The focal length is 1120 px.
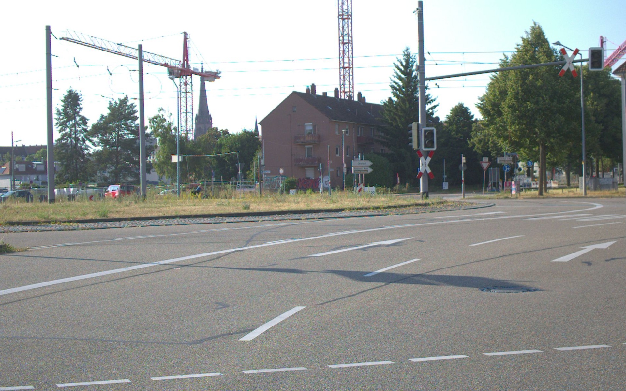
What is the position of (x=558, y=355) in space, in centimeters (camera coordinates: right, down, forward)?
(209, 138, 944)

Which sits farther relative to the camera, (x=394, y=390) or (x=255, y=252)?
(x=255, y=252)

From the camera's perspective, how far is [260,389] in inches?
316

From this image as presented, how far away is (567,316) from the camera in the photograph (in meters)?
11.9

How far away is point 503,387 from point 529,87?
7051cm

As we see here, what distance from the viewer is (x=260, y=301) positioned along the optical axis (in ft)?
44.1

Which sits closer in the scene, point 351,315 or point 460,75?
point 351,315

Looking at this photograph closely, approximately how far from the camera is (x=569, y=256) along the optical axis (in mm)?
19283

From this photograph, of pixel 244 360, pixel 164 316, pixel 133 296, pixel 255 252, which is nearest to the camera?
pixel 244 360

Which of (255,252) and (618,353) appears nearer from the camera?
(618,353)

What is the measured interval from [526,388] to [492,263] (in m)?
10.5

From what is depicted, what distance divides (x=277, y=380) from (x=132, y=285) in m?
7.46

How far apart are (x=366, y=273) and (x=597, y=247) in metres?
6.24

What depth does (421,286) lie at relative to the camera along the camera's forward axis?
14910 millimetres

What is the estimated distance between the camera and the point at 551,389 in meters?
7.98

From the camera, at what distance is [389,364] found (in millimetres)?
9078

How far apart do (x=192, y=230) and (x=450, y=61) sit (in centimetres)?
2295

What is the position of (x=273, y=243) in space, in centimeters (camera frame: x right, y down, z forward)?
(-78, 109, 2335)

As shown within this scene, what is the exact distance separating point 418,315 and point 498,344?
2.15 m

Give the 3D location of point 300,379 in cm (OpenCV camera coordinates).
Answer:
(-8, 140, 837)

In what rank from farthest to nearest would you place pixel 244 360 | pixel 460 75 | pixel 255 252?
pixel 460 75 → pixel 255 252 → pixel 244 360

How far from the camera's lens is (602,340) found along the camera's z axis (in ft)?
33.9

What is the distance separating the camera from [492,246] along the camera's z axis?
21.8 m
